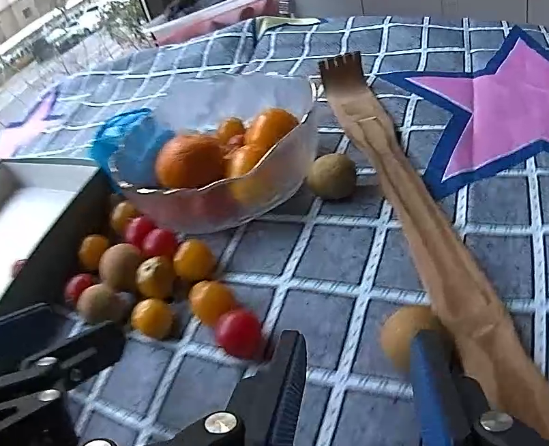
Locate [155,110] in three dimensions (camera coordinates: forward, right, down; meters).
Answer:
(0.276, -0.084, -0.077)

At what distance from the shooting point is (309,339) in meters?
0.175

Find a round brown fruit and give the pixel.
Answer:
[408, 328]

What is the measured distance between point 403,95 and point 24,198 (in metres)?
0.354

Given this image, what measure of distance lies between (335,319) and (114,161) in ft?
0.510

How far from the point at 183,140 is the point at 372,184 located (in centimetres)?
10.7

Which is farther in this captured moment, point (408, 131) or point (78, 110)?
point (78, 110)

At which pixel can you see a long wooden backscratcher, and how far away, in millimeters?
[435, 236], 183 millimeters

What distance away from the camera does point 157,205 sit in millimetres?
210

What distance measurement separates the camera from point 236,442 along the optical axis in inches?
2.89

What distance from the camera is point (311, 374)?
164 mm

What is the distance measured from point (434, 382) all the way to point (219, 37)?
43.6cm

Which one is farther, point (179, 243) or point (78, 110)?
point (78, 110)

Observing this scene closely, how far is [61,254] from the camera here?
0.808 feet

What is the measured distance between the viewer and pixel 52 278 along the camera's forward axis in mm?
242

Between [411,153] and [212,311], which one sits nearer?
[212,311]

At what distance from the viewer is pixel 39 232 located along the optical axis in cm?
30.5

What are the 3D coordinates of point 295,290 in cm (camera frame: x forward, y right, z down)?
(19.5, 1.0, 3.2)

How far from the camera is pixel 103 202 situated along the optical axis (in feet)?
0.897
